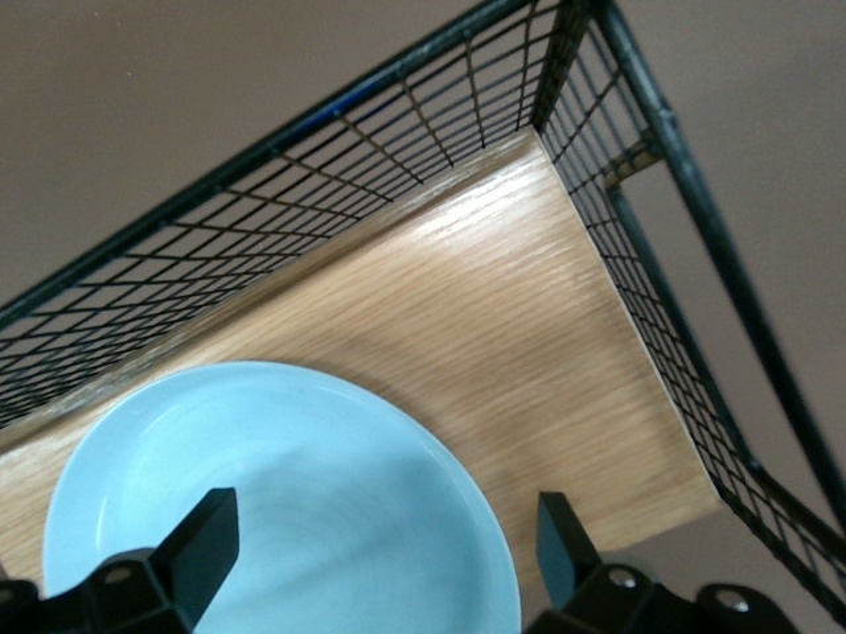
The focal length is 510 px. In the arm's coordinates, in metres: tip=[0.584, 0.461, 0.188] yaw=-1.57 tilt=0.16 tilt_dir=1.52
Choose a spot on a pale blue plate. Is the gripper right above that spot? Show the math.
Pale blue plate: at (372, 535)
Spot straight below the gripper: (406, 474)
Gap right in the picture: about -0.014 m
Gap up in the picture: about -0.025 m
Picture right, in the arm's axes = (cos(yaw), sin(yaw)) = (cos(-1.57), sin(-1.57)) = (0.001, -1.000)
Picture up, in the arm's axes = (-sin(yaw), cos(yaw)) = (1.000, 0.001)
Move = gap right * picture right + gap up * picture up = -0.014 * (0.001, -1.000) + (-0.025) * (1.000, 0.001) = (-0.025, 0.014) m
Target = tip + move = (0.584, 0.461) + (-0.025, 0.014) = (0.559, 0.475) m
Distance to move = sqrt((-0.025)^2 + 0.014^2) = 0.029 m
Lined up (within 0.02 m)? 0.029 >= 0.02, so no
